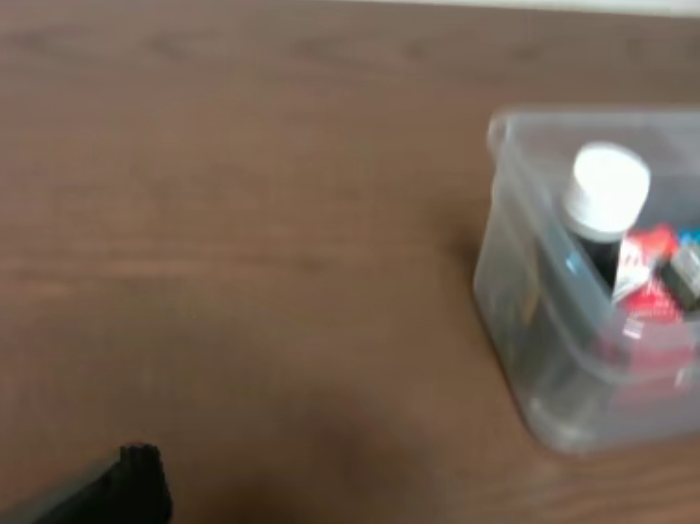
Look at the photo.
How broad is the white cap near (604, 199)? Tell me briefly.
Approximately 2.9 cm.
